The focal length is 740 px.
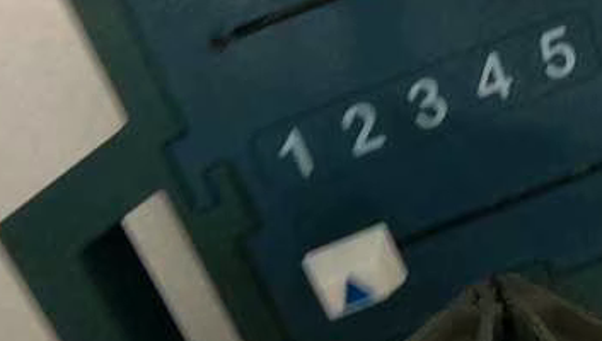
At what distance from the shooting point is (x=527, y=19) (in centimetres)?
14.7

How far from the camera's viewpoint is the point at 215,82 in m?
0.156

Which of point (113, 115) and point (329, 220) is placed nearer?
point (329, 220)

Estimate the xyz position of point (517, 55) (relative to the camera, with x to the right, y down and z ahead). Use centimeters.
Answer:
(4.5, -2.4, 14.9)

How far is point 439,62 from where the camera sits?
0.151 metres

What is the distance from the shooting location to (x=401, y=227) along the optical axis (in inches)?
6.37

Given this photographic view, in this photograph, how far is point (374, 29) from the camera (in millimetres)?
150

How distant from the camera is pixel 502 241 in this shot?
0.528ft

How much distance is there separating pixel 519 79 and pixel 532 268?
4.4 cm

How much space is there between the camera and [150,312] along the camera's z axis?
0.189 meters

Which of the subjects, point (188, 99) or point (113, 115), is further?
point (113, 115)

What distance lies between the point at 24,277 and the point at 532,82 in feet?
0.380

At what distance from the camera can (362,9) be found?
0.149 meters

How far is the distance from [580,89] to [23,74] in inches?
6.87

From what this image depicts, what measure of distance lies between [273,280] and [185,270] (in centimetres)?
9.7

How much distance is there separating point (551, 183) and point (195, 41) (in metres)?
0.080

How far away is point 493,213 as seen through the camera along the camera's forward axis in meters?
0.159

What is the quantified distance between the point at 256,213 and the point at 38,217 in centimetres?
4.5

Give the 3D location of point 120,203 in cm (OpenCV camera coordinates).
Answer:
(-3.6, 0.7, 16.5)

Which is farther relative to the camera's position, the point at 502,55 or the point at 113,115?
the point at 113,115

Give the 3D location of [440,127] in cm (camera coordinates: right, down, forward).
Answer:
(3.0, -0.9, 15.5)
